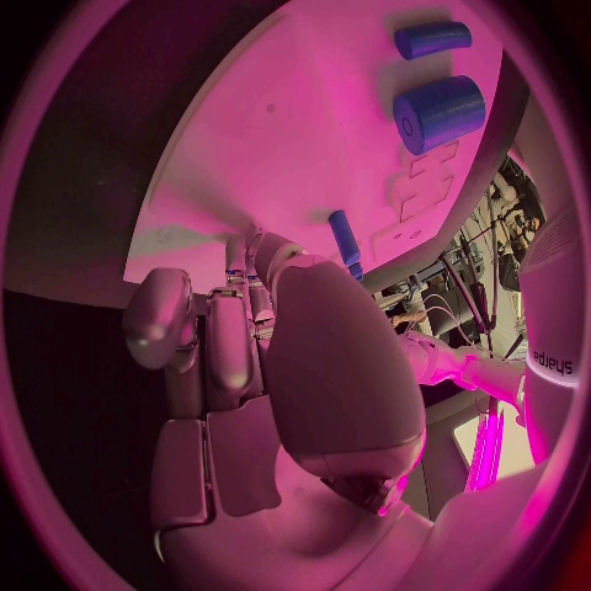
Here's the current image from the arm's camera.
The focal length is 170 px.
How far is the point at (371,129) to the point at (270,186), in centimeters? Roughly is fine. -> 8 cm.
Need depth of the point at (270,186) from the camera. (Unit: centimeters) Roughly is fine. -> 11 cm.
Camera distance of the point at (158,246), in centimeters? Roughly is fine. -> 12 cm.
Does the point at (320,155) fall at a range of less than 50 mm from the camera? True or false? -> False.
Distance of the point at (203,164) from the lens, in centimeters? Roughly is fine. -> 8 cm.
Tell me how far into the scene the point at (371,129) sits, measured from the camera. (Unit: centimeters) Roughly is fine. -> 9 cm.
